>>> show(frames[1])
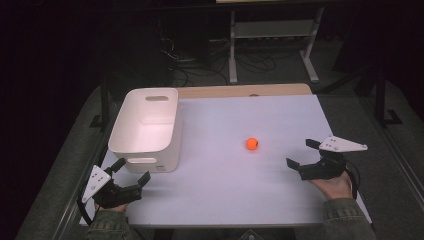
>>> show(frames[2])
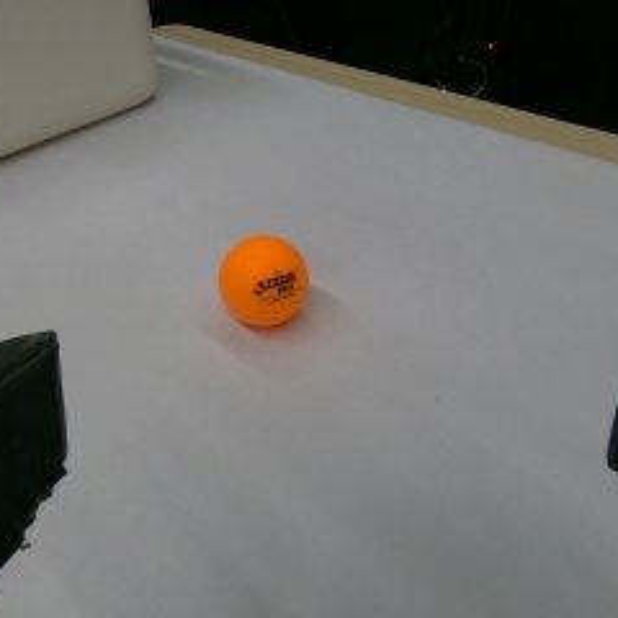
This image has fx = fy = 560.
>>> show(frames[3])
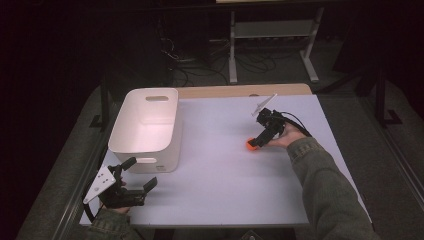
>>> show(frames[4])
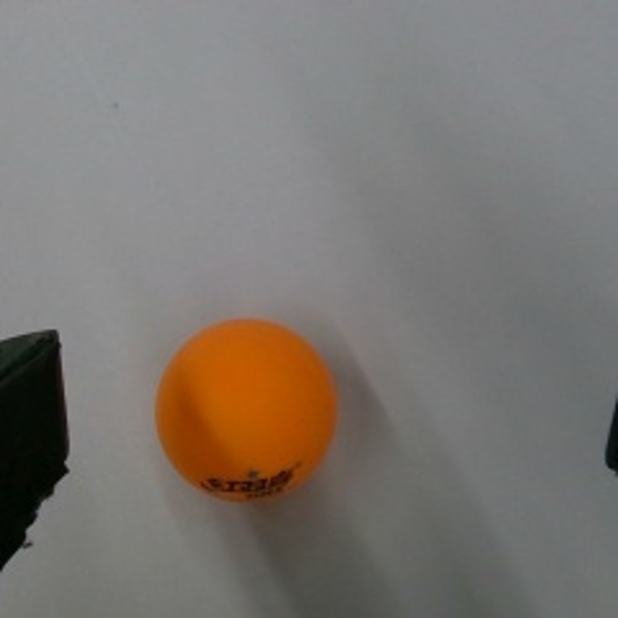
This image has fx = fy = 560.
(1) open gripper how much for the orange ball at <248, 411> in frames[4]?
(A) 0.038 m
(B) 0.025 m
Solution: (A) 0.038 m
